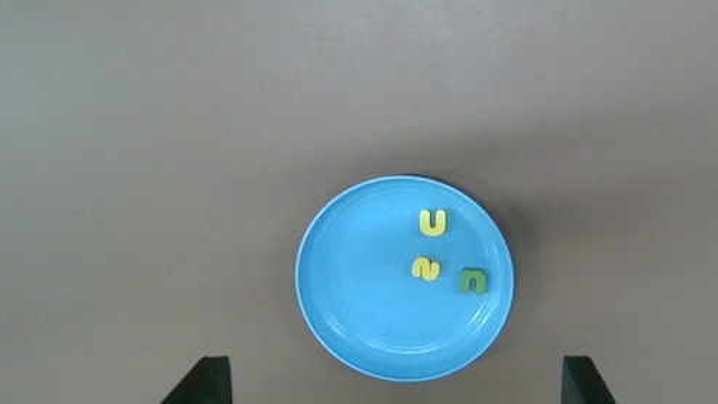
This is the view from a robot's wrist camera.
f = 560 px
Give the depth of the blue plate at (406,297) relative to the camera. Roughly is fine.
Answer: Somewhere near 0.53m.
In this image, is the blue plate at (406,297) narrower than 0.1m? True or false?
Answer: false
